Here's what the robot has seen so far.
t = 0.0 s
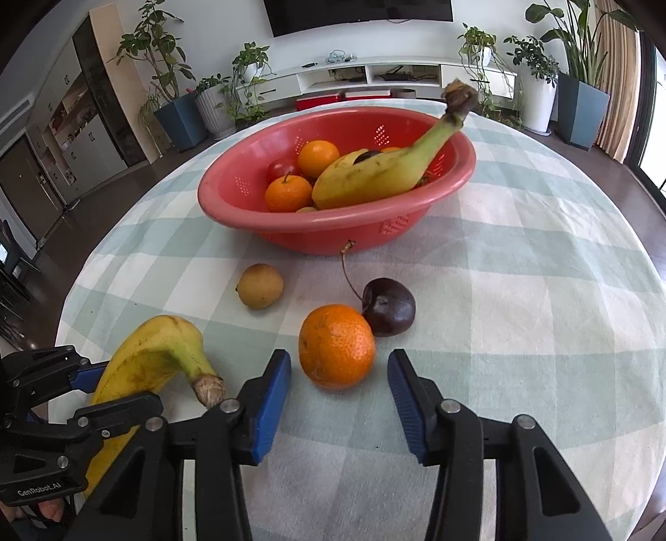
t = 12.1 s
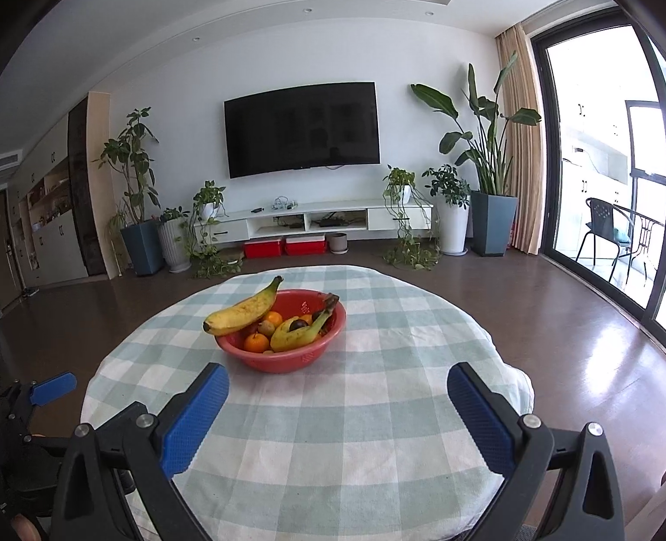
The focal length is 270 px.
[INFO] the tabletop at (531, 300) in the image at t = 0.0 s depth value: 5 inches.
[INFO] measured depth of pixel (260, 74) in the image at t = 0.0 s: 62 inches.
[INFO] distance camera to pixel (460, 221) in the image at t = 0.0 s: 7 inches.
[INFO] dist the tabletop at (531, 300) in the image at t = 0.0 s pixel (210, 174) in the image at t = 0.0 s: 9 inches.
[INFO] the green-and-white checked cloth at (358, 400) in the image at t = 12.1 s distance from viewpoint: 11 inches.
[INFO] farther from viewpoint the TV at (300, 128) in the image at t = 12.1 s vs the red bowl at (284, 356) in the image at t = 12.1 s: The TV.
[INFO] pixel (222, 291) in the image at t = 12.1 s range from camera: 24 inches.
